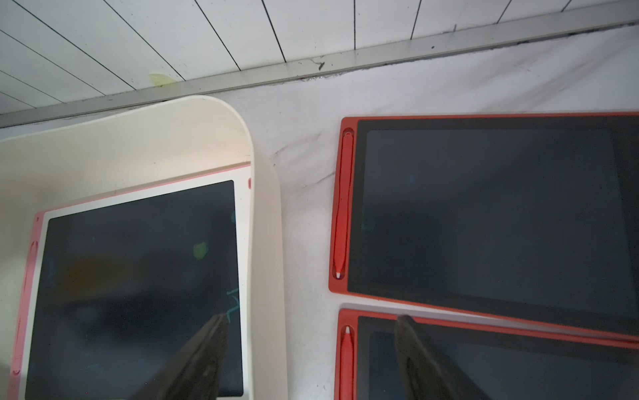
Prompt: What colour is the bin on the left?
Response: Cream white

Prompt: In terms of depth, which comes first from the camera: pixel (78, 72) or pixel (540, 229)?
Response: Pixel (540, 229).

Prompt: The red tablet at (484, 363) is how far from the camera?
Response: 15.0 cm.

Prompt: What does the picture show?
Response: Two red-framed writing tablets lie on a marbled surface beside a cream bin holding a pink and white one, with dark gripper fingers at the bottom edge.

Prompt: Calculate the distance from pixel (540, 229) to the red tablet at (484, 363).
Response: 9.5 cm.

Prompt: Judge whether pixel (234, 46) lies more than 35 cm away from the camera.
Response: No.

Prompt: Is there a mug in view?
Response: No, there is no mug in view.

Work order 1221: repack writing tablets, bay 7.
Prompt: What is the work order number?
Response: 1221

